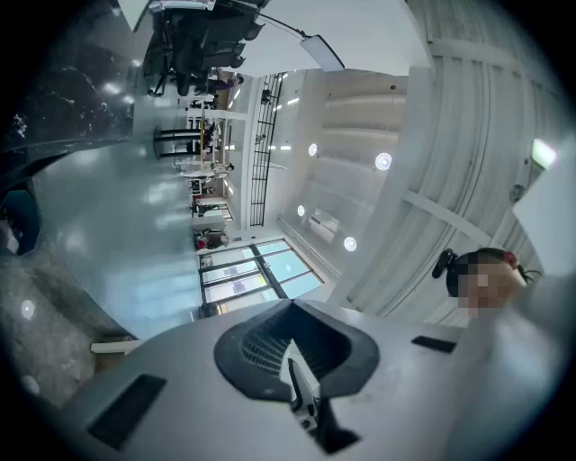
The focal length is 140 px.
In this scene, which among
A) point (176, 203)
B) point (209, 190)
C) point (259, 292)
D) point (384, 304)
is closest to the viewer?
point (384, 304)

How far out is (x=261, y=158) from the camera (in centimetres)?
614.0

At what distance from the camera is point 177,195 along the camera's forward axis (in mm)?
3356

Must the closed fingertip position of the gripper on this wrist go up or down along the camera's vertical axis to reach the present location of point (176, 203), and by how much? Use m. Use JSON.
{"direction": "up", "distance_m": 0.877}

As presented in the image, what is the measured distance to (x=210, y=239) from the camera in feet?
17.90

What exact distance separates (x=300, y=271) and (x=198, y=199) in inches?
328.93

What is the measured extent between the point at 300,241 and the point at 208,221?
4849 millimetres

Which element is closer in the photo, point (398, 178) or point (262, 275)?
point (398, 178)

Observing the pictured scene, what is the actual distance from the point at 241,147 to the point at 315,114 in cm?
419.0

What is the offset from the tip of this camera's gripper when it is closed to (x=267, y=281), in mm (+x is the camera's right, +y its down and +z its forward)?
(-925, 1930, 5132)

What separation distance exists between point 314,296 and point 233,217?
648.4 centimetres

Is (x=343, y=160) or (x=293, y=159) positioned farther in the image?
(x=293, y=159)

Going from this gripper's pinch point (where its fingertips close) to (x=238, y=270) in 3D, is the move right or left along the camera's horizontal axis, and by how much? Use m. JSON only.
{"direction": "left", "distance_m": 2.162}

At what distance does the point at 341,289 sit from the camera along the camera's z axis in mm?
2228

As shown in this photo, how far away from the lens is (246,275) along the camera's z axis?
5.22 m

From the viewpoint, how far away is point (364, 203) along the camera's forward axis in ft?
16.27

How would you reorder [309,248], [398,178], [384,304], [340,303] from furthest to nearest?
[309,248]
[340,303]
[384,304]
[398,178]

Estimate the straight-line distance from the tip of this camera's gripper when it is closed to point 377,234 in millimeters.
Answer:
1868

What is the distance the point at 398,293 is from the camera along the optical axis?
153.3cm

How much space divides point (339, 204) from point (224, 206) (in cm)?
738.3

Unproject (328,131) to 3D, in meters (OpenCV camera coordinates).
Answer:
(1.933, -5.109, 5.767)

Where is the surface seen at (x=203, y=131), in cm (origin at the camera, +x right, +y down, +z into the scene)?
(-148.5, -174.0, 176.9)

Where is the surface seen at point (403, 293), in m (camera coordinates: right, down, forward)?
(1.568, 0.845, 1.464)

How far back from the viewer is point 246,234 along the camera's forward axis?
22.642 feet

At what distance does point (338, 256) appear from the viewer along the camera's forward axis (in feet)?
20.03

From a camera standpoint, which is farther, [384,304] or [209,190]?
[209,190]

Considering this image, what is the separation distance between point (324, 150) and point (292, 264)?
5.93 metres
